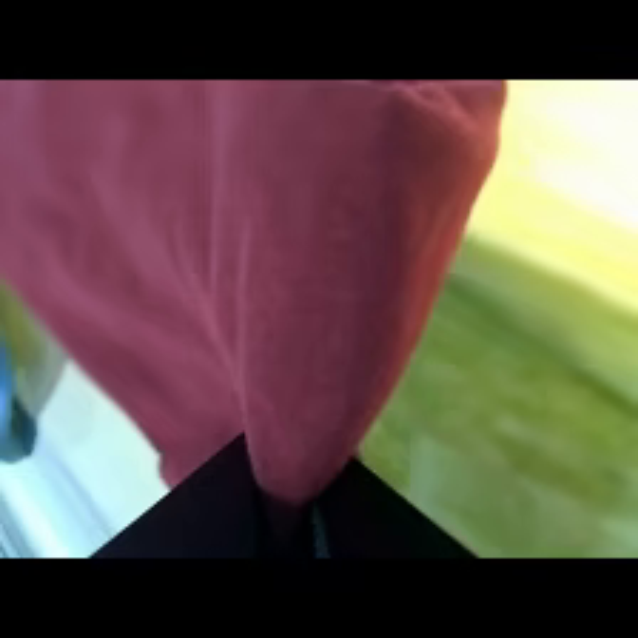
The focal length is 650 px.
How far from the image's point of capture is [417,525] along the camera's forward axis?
133 millimetres

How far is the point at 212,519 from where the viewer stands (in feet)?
0.434

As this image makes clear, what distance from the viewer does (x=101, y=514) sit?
500 mm

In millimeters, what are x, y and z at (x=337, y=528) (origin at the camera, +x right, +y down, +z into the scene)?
(12, 36, 133)

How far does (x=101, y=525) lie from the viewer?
0.503 metres

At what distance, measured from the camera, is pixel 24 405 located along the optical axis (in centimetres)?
60.1

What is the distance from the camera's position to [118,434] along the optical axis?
451 mm

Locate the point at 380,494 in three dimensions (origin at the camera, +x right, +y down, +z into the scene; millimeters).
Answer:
(23, 31, 145)

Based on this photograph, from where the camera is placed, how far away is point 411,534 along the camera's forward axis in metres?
0.129

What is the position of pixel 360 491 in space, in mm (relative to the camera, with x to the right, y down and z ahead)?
(19, 31, 146)

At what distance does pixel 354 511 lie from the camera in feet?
0.450

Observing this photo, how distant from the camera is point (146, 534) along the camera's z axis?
0.129 m
